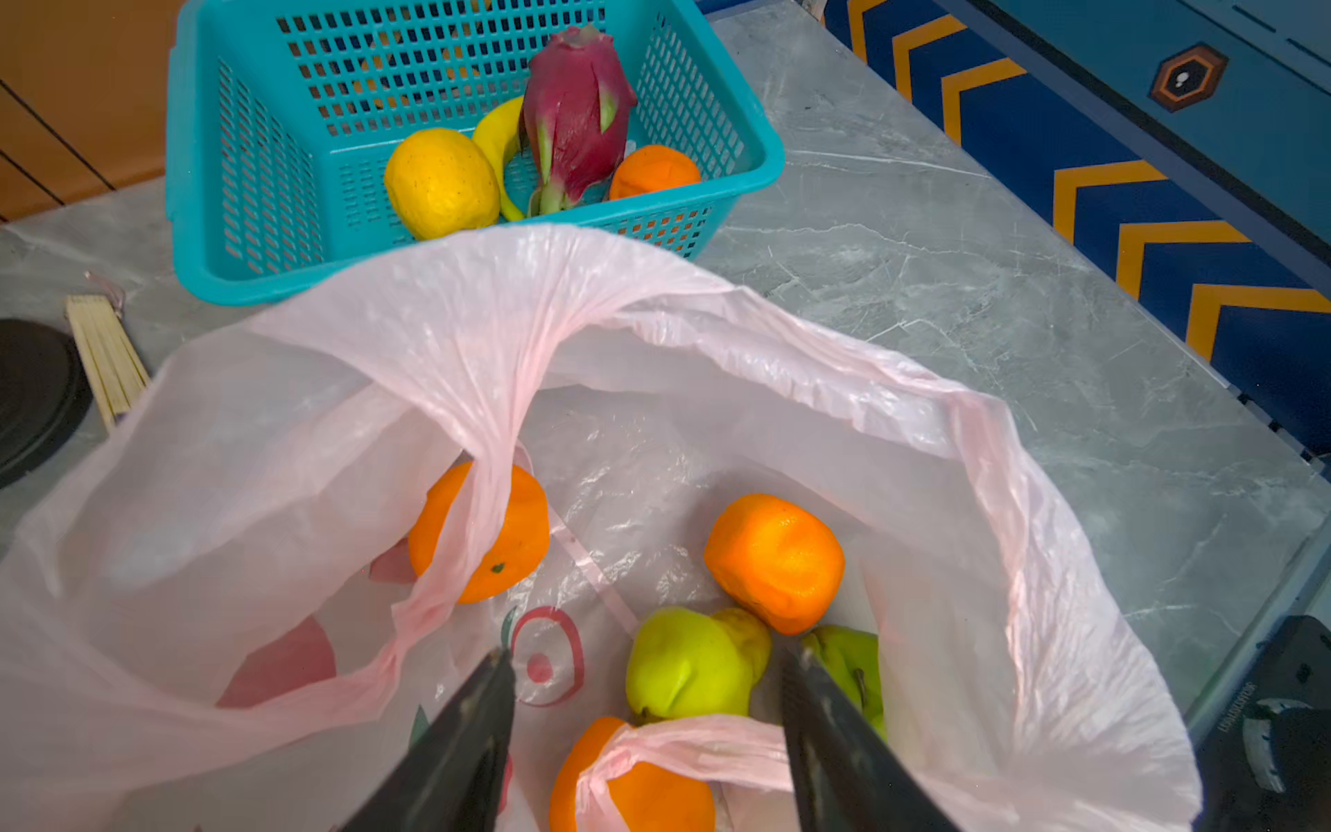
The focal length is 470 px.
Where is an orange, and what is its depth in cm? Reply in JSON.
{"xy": [773, 556], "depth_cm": 24.5}
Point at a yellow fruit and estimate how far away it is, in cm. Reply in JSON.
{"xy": [441, 183], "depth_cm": 31.8}
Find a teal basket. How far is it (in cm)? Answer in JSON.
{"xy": [302, 88], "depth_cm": 36.6}
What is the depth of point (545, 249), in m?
0.112
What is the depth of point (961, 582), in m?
0.191
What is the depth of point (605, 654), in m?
0.276
